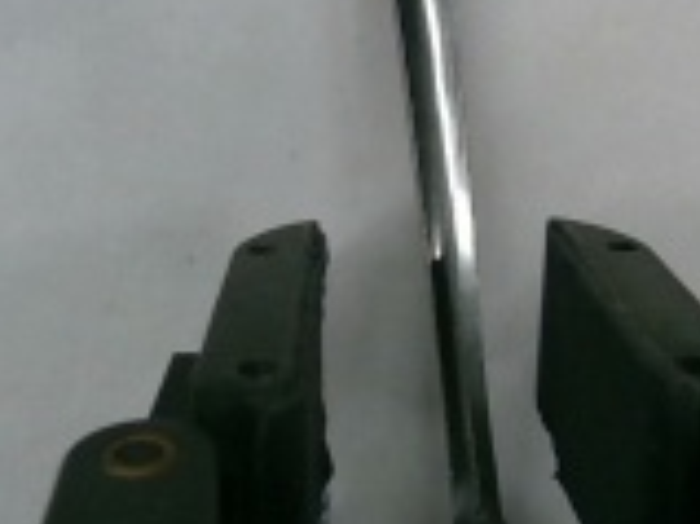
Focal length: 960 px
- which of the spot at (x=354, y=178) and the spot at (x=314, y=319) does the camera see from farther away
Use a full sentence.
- Between the spot at (x=354, y=178) and the spot at (x=314, y=319), the more distant from the lens is the spot at (x=354, y=178).
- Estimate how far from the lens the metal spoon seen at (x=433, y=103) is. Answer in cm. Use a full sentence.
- From the viewpoint of this photo, the metal spoon seen at (x=433, y=103) is 12.0 centimetres away.
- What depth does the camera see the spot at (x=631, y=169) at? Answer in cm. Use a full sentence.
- The z-distance from the camera to the spot at (x=631, y=169) is 12.2 centimetres.
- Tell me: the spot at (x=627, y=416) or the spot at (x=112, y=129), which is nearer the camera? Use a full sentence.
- Measured from the camera, the closer of the spot at (x=627, y=416) and the spot at (x=112, y=129) is the spot at (x=627, y=416).
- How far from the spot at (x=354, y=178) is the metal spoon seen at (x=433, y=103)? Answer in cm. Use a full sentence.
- Taking depth into account, the metal spoon seen at (x=433, y=103) and the spot at (x=354, y=178) are 1.4 centimetres apart.
